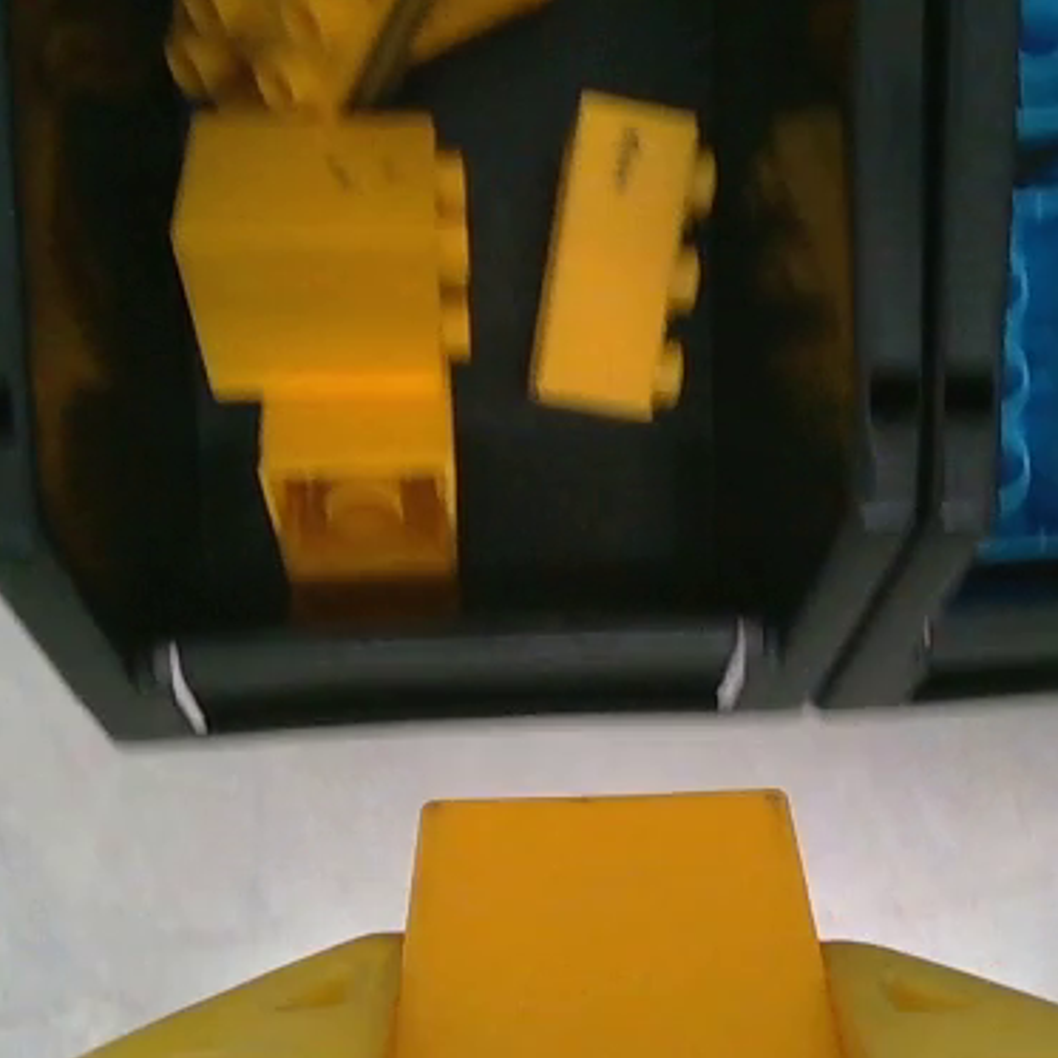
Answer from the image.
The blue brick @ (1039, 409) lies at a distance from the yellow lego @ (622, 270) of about 8cm.
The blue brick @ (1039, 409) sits 20cm from the camera.
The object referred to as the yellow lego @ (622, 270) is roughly 5cm long.
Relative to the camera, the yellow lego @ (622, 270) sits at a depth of 18cm.
